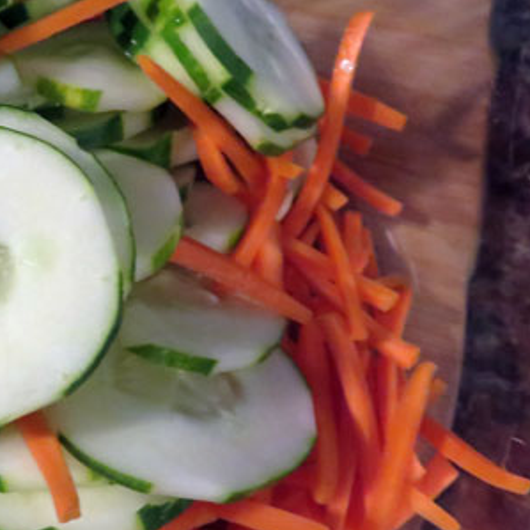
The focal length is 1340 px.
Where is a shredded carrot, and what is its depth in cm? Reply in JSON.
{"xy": [330, 124], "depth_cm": 22.9}
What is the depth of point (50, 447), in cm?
18.5
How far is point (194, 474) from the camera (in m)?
0.189
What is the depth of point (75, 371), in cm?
17.9
